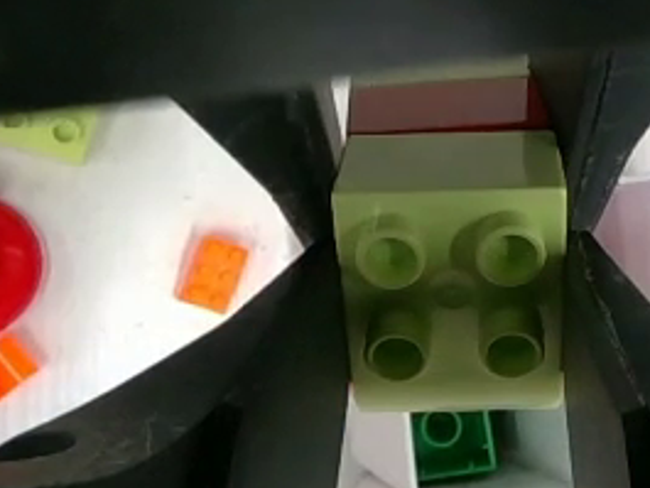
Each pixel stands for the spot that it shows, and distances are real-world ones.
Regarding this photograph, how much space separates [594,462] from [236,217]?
272 mm

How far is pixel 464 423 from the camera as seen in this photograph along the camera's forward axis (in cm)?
32.3

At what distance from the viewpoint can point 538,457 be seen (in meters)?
0.319

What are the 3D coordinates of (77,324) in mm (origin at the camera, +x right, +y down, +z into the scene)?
(-81, 26, 348)

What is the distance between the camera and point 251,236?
0.364 m

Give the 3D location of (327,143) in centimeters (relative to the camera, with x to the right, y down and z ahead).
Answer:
(0.1, -1.4, 13.7)

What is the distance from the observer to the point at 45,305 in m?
0.346

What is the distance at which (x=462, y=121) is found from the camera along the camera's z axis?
0.149 meters

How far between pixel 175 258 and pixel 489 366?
22.9 centimetres

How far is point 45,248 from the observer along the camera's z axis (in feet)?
1.136

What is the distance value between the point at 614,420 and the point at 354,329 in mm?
65

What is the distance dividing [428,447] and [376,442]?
0.73 inches

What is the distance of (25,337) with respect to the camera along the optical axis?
344 mm

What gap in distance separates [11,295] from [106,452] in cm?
26.8

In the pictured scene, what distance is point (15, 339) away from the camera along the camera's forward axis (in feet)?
1.125

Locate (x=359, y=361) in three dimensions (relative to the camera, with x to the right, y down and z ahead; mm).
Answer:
(5, 17, 145)

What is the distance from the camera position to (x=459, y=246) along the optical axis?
0.136 meters
